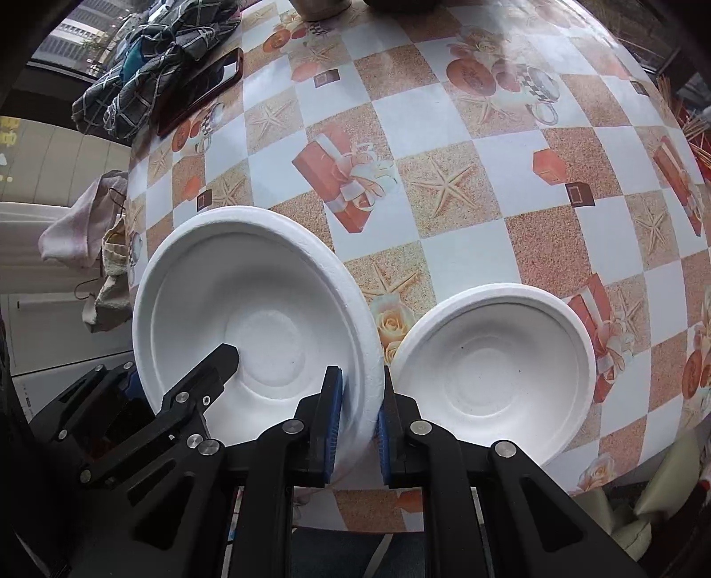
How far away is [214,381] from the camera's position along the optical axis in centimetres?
11.5

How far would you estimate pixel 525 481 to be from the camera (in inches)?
1.97

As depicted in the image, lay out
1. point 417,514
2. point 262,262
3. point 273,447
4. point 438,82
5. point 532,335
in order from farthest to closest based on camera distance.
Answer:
point 417,514, point 438,82, point 532,335, point 262,262, point 273,447

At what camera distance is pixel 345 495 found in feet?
0.70

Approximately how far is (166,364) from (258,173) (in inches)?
7.13

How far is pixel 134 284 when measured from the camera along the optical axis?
0.924 feet

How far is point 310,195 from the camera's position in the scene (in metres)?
0.21

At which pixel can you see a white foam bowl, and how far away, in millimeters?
[257, 320], 138 millimeters

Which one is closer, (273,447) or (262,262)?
(273,447)

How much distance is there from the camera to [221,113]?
0.23m

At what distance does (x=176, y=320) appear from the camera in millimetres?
128

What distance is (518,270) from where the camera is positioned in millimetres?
166

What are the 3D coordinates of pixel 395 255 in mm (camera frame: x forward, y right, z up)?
(191, 27, 33)

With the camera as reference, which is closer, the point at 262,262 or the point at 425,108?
the point at 262,262

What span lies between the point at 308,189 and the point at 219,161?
0.404 feet

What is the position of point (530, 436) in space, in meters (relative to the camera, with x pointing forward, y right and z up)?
(0.144, 0.118, -0.091)

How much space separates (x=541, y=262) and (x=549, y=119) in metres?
0.13

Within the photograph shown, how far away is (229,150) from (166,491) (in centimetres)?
29.1
